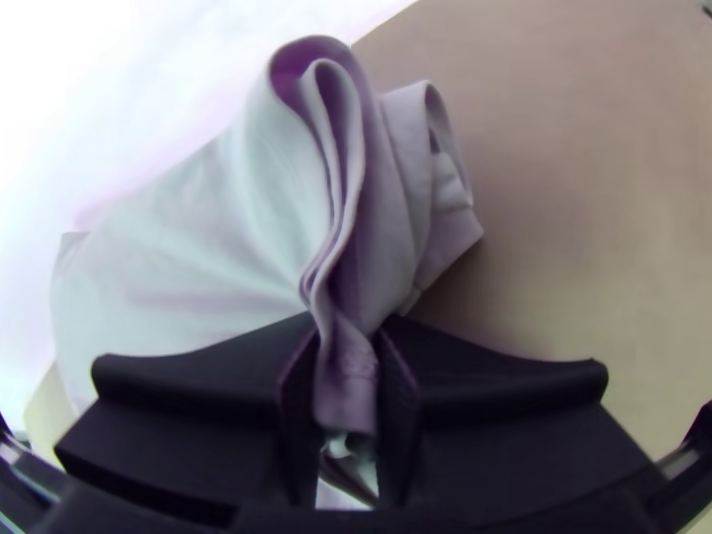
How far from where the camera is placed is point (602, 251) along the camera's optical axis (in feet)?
0.30

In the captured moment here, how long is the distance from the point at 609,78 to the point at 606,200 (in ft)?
0.18

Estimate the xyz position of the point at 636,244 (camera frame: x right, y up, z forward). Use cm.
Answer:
(9.5, 0.4, 8.6)

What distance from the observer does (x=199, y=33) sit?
13.5 centimetres

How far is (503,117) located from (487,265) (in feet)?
0.19

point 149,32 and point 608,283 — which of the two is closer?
point 608,283

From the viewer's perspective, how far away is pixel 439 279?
0.383ft

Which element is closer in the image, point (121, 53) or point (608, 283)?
point (608, 283)

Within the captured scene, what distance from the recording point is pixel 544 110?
0.11 metres

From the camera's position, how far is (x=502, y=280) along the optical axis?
0.350 ft

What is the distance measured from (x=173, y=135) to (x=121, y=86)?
0.05 m

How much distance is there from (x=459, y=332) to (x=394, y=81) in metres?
0.11

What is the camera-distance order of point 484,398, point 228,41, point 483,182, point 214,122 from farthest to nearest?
point 214,122
point 228,41
point 483,182
point 484,398

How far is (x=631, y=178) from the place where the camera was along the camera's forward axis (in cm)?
8.8

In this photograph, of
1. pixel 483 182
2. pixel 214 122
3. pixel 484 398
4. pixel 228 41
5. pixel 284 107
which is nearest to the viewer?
pixel 484 398

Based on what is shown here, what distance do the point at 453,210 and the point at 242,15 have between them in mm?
151

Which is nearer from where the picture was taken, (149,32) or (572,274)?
(572,274)

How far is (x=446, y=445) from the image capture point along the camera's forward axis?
0.125 ft

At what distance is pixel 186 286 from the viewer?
16.5 centimetres

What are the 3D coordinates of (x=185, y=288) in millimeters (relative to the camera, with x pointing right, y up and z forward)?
(-91, -13, 166)

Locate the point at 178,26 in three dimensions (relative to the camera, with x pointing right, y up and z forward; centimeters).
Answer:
(-9.3, 12.2, 12.6)

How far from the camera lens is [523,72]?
111mm

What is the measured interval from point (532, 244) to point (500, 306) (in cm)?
2.3
